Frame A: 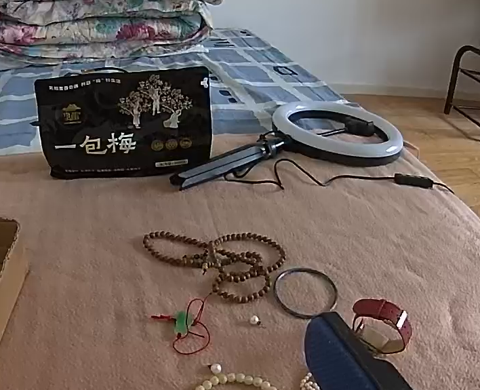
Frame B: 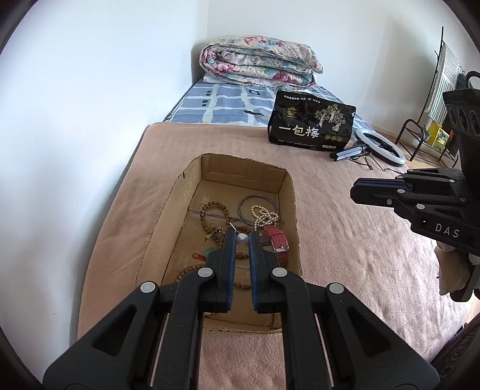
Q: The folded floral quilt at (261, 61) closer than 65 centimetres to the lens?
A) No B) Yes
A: A
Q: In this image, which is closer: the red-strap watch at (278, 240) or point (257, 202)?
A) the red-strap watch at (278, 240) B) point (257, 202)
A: A
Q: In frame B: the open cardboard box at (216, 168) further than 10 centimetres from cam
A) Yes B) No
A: A
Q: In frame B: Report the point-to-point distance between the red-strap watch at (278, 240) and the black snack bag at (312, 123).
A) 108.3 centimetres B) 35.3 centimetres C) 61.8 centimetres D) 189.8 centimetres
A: B
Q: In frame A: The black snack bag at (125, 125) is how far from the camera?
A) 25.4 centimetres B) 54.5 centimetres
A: B
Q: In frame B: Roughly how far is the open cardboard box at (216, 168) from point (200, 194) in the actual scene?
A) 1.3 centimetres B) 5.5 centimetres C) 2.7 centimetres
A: B
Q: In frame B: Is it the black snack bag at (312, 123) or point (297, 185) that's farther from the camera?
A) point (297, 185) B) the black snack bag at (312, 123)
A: B
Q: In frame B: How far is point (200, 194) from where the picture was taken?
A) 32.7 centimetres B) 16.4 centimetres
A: A
